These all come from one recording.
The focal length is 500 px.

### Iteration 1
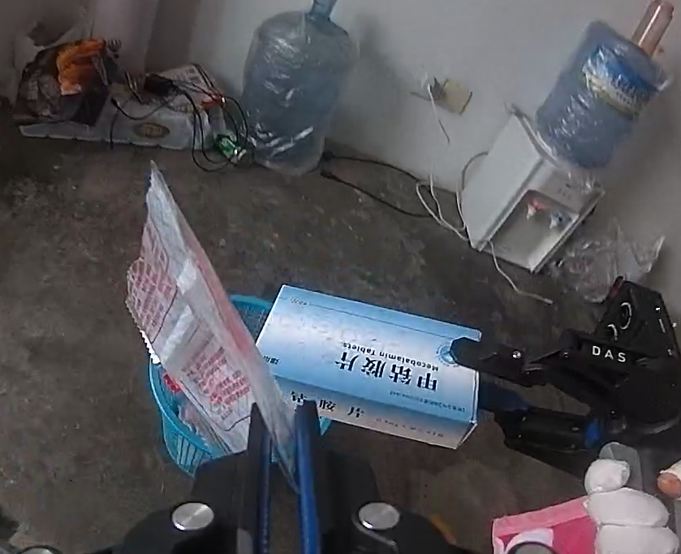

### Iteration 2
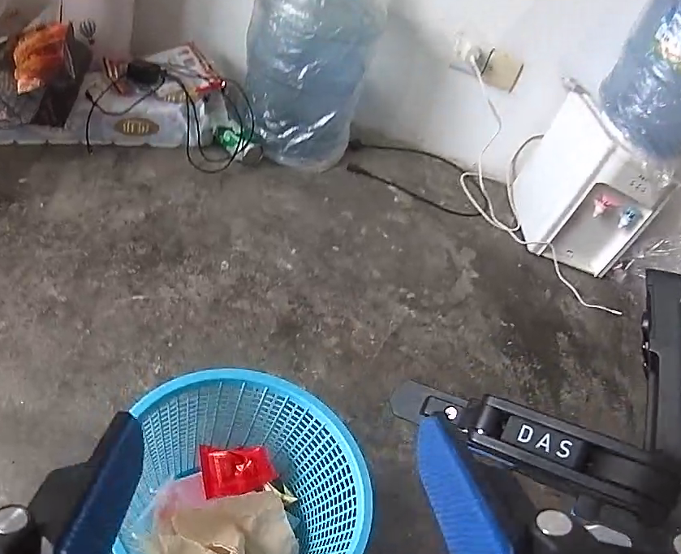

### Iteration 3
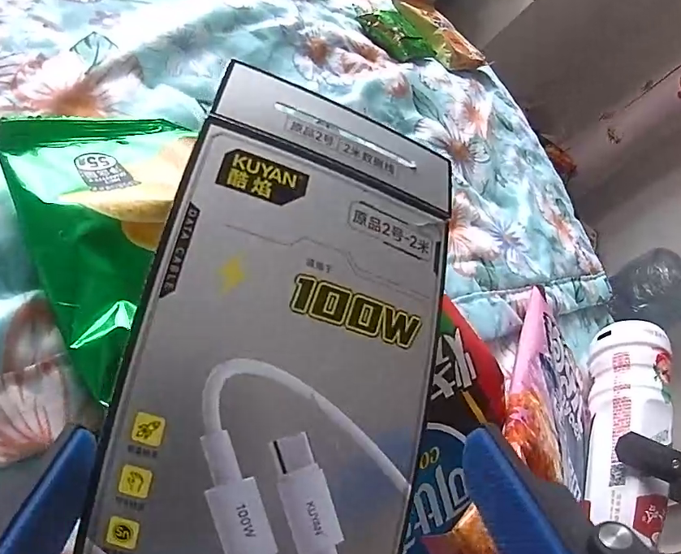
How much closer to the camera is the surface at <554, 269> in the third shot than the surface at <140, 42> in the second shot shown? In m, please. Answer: 0.74
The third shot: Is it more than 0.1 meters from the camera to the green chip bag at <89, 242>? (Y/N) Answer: Y.
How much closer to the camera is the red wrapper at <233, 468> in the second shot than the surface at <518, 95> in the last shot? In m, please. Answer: 1.05
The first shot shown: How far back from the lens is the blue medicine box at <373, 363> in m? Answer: 0.30
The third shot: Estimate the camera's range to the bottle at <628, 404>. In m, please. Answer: 0.27
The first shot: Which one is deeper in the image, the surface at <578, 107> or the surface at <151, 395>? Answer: surface at <578, 107>
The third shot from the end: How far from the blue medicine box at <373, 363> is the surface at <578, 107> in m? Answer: 1.16
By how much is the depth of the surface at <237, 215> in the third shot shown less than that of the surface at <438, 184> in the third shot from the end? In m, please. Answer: 1.47
